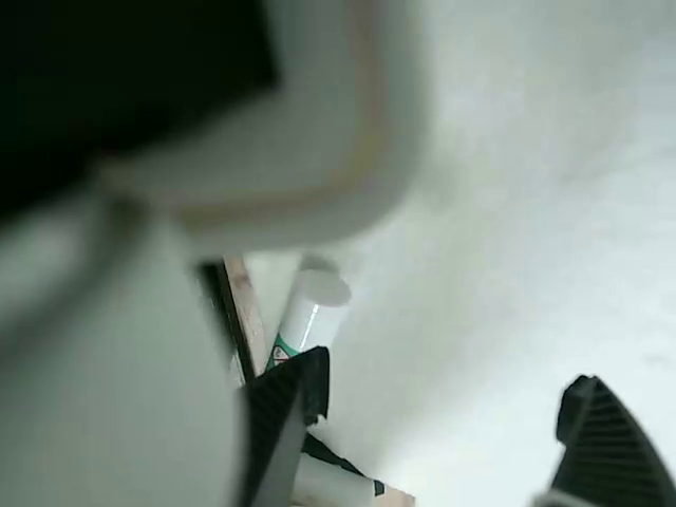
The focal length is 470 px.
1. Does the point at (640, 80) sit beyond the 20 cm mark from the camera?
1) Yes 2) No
2
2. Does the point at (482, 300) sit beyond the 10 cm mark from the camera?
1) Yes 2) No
1
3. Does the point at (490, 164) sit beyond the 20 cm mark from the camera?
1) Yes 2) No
2
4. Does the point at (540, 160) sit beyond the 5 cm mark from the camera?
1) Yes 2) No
1
